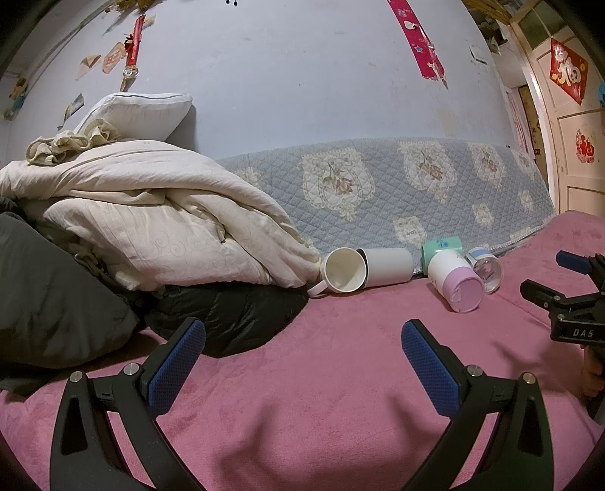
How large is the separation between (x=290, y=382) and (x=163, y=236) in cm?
22.4

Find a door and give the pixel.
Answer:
(575, 151)

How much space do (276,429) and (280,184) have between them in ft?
1.786

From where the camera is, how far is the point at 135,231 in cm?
23.4

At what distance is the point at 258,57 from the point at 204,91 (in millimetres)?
221

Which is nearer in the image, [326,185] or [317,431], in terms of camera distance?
[317,431]

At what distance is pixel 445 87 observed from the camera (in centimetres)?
59.6

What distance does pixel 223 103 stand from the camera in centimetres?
61.5

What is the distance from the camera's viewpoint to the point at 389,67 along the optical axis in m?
0.588

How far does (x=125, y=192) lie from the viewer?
251 millimetres

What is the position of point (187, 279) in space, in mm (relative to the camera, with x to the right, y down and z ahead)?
(-135, 33, 254)

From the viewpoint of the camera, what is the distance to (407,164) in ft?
1.895

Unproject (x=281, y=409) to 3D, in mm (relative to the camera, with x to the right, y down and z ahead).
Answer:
(-17, 140, 172)

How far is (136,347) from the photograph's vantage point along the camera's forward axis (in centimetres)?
25.4

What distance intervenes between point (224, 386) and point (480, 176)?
0.864 meters

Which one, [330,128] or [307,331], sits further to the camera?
[330,128]

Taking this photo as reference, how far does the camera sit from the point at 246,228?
1.089 ft

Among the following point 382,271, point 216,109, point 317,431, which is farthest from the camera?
point 216,109
